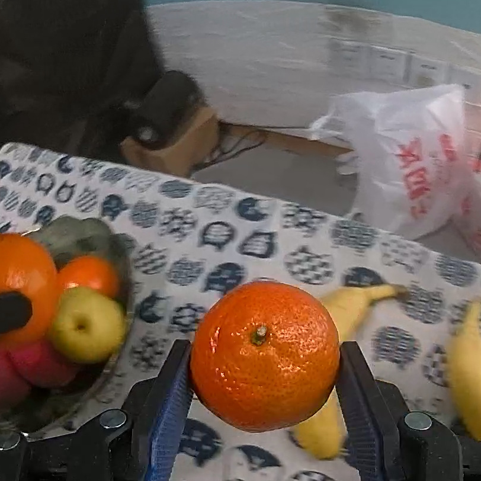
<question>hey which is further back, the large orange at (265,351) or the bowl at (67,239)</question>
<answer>bowl</answer>
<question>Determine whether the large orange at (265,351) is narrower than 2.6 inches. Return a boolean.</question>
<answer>true</answer>
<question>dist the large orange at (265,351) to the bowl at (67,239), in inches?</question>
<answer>15.6</answer>
